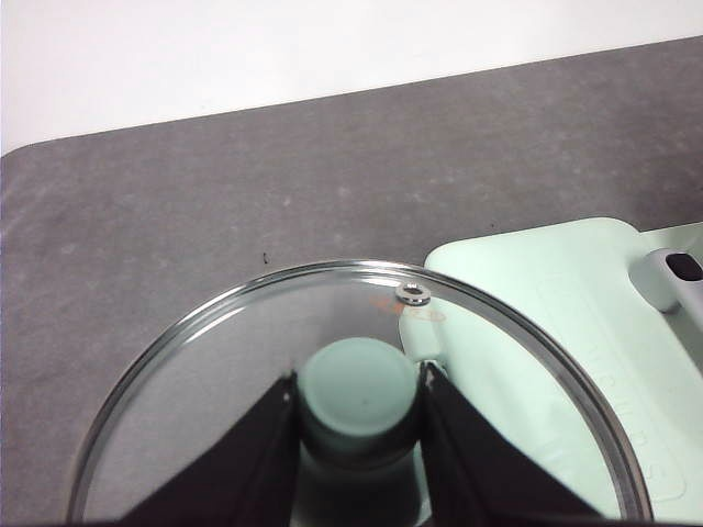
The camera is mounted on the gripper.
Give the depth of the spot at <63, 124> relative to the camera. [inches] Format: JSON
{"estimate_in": 25.7}
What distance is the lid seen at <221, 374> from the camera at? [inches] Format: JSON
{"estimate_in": 6.5}
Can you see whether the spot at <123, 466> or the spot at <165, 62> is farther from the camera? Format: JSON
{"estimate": "spot at <165, 62>"}
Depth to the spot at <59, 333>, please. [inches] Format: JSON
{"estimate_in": 18.1}
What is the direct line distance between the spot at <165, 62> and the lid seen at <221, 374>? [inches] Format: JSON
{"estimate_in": 22.3}
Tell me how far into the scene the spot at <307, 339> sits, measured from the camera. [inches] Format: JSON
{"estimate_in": 6.8}
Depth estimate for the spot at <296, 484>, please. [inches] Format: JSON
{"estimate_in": 4.2}
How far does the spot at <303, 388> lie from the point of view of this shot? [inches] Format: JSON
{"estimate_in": 4.2}
